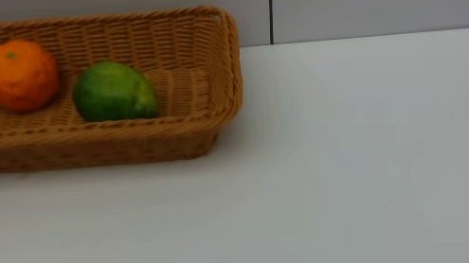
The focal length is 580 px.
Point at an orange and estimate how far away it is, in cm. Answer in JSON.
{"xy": [20, 75], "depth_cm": 57.8}
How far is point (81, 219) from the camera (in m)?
0.520
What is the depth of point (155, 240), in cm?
49.9
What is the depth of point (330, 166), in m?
0.553
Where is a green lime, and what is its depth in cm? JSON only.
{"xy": [111, 91], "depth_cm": 54.7}
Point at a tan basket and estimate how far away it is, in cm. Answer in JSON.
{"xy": [184, 49], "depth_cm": 66.2}
